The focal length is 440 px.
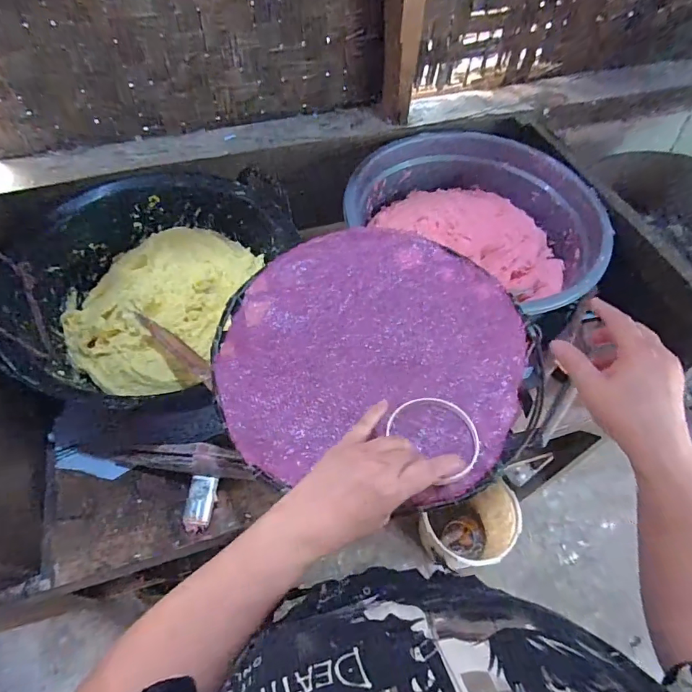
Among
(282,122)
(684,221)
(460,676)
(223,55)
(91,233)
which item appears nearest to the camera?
(460,676)

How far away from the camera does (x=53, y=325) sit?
667 millimetres

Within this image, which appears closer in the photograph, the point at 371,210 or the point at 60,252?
the point at 60,252

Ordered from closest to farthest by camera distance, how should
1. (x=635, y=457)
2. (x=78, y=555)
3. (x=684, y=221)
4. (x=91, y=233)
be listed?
(x=635, y=457) < (x=78, y=555) < (x=91, y=233) < (x=684, y=221)

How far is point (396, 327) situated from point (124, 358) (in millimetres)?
394

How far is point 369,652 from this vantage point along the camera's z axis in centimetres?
26.7

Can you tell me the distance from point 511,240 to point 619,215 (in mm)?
162

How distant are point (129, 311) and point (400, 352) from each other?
0.402 metres

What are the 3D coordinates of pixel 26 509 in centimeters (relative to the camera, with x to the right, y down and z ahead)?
(-41.3, 21.2, 57.4)

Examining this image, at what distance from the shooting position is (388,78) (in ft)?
2.940

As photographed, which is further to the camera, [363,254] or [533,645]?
[363,254]

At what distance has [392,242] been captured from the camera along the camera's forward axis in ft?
1.925

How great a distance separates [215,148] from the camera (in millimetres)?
911

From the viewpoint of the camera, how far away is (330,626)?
296 mm

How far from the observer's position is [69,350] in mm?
655

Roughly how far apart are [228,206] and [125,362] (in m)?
0.312

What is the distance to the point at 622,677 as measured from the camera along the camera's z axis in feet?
0.819

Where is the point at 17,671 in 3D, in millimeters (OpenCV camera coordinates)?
(-809, 800, 1093)

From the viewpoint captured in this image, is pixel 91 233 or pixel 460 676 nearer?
pixel 460 676

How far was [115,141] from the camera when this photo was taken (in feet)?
2.857

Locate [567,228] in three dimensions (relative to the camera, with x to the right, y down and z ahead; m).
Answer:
(0.388, -0.207, 0.778)

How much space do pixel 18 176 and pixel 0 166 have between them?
0.030 meters

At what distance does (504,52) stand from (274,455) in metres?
1.052
